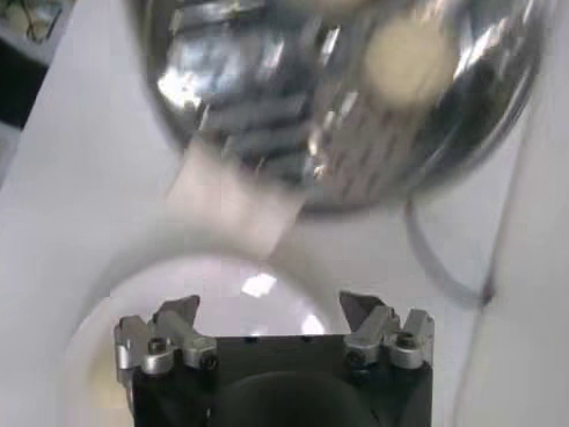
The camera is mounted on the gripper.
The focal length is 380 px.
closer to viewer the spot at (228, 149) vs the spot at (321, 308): spot at (228, 149)
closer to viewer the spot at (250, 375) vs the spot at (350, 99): spot at (250, 375)
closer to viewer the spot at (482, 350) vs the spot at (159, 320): spot at (159, 320)
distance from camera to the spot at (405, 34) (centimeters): 30.9
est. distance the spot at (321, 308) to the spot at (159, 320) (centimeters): 31.8
